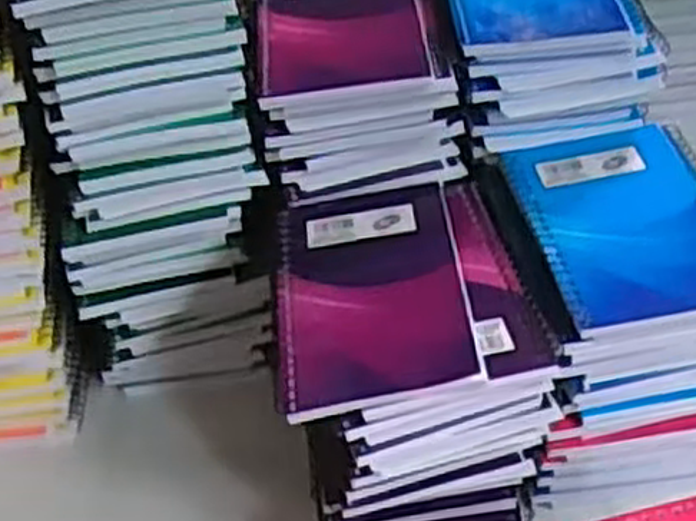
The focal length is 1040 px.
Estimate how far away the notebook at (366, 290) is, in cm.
45.6
